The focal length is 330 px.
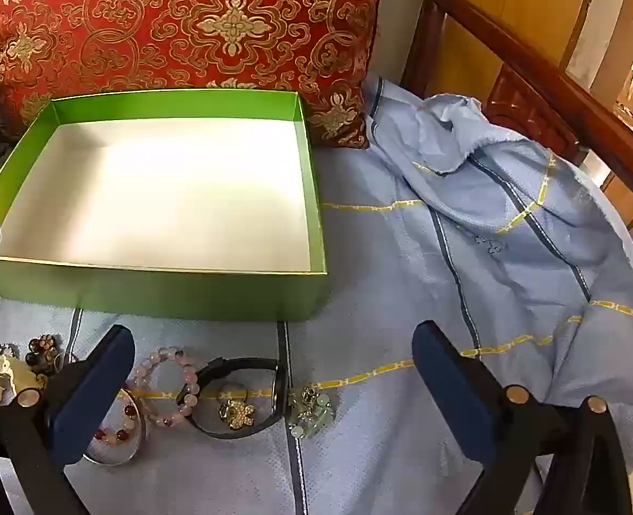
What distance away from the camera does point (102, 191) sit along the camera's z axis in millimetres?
277

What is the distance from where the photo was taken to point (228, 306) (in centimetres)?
21.9

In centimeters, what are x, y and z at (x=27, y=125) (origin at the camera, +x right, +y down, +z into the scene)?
(-33.9, -15.2, 25.9)

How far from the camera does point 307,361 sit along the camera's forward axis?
0.767 feet

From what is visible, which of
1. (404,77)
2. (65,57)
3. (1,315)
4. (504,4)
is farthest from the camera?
(404,77)

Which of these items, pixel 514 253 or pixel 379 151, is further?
pixel 379 151

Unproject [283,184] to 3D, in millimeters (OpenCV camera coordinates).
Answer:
(-32, -72, 320)

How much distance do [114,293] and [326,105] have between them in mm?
267

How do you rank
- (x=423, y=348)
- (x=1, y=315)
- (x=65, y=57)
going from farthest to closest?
(x=65, y=57)
(x=1, y=315)
(x=423, y=348)

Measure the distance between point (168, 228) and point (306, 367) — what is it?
0.547 ft

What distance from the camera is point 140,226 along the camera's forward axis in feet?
0.875

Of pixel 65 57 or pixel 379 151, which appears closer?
pixel 65 57

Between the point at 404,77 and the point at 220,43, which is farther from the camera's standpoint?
the point at 404,77

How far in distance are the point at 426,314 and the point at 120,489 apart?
0.266 meters

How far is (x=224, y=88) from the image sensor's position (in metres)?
0.283

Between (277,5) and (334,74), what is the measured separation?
94 mm

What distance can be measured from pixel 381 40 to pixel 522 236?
1.327ft

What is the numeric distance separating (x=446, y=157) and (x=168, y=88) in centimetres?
31.7

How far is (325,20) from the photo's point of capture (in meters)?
0.245

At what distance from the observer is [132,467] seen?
0.534 feet

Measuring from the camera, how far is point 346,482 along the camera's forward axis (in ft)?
0.607

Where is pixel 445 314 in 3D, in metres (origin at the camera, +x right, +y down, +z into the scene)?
(0.111, 0.050, 0.269)

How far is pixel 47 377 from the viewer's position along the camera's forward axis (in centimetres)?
17.1
